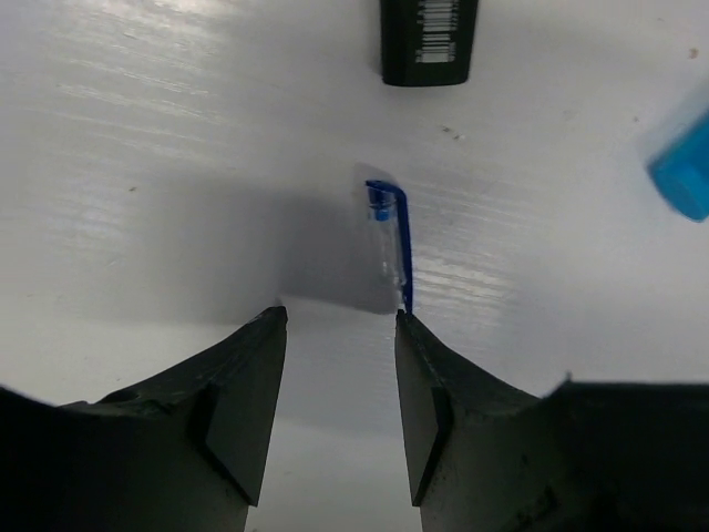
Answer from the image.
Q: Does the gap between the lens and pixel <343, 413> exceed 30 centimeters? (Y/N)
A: N
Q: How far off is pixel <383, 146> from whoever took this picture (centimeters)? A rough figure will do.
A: 13 centimeters
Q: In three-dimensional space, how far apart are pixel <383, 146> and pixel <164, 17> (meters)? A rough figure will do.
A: 0.07 meters
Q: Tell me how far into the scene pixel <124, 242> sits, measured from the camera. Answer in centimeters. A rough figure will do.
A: 13 centimeters
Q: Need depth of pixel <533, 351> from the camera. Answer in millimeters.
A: 177 millimeters
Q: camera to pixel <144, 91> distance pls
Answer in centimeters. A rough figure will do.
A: 11 centimeters
